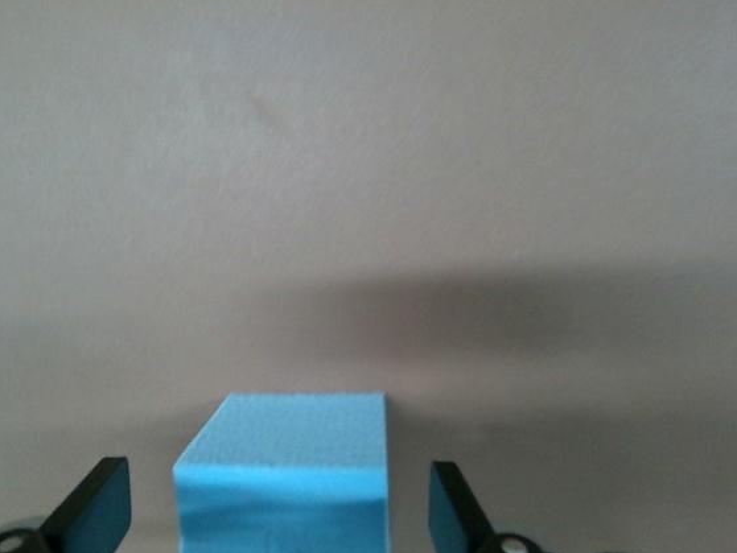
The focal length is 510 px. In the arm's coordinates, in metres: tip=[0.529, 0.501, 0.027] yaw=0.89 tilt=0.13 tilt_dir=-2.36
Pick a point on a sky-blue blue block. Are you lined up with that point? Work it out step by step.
Sky-blue blue block: at (280, 481)
Going straight down, the gripper lands at: (284, 471)
Error right in the image ≈ 0.006 m
Error up in the image ≈ 0.012 m
Image right, in the arm's axes = (cos(yaw), sin(yaw)) = (cos(0.89), sin(0.89)) = (0.629, 0.777)
Image up, in the arm's axes = (-sin(yaw), cos(yaw)) = (-0.777, 0.629)
Move = error right × image right + error up × image up = 0.006 × (0.629, 0.777) + 0.012 × (-0.777, 0.629) = (-0.006, 0.012) m
Goal = tip + move = (0.529, 0.501) + (-0.006, 0.012) = (0.523, 0.513) m
Length of the move = √((-0.006)² + 0.012²) = 0.013 m
Lined up (within 0.02 m)? 0.013 < 0.02, so yes
